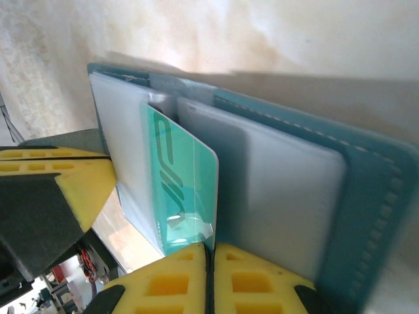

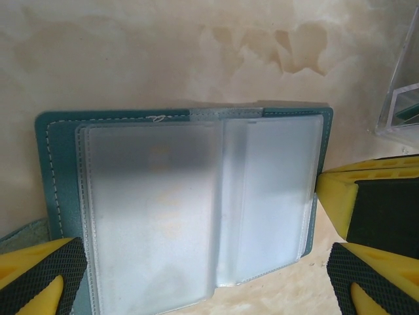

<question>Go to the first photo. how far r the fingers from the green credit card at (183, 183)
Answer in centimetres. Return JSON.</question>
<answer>{"value_cm": 2.9}</answer>
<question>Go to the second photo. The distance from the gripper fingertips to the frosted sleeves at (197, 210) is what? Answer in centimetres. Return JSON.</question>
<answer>{"value_cm": 3.1}</answer>
